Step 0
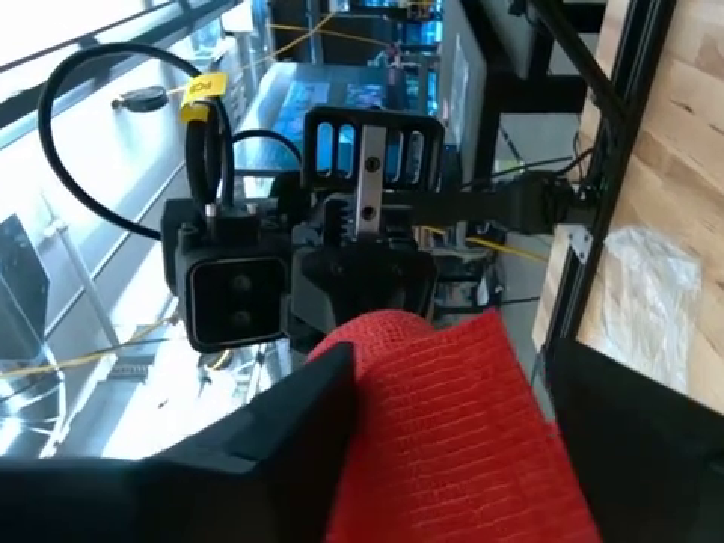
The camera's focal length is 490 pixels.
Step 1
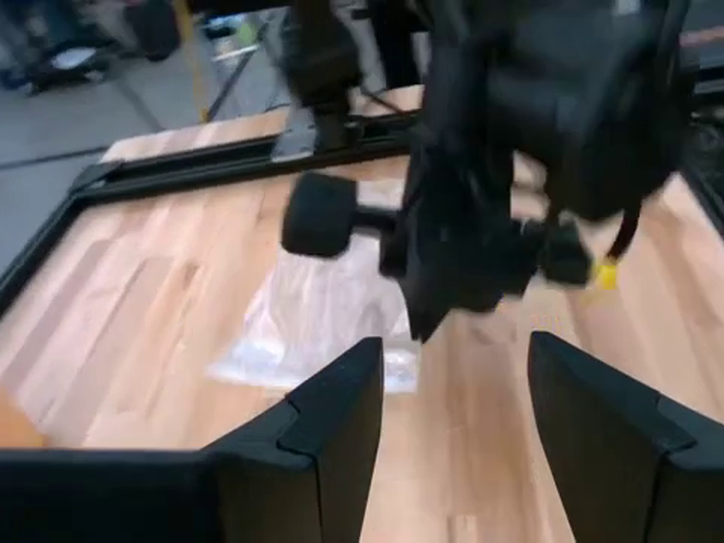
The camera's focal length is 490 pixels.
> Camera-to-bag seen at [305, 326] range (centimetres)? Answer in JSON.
{"result_cm": 44}
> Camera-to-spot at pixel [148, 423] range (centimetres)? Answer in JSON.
{"result_cm": 41}
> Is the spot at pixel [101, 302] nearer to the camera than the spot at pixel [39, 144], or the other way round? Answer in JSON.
{"result": "spot at pixel [101, 302]"}
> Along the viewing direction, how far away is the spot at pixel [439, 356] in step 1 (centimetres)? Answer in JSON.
{"result_cm": 38}
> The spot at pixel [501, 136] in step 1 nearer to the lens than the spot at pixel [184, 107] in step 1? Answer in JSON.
{"result": true}
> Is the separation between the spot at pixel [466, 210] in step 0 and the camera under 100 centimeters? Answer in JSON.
{"result": true}
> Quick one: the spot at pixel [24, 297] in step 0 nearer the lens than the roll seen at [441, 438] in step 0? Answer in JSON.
{"result": false}
